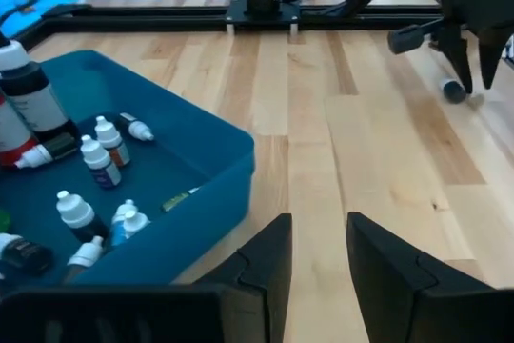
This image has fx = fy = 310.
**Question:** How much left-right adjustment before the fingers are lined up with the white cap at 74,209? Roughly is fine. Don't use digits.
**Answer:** left: sixteen centimetres

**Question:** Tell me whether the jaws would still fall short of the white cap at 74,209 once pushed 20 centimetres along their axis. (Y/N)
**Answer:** N

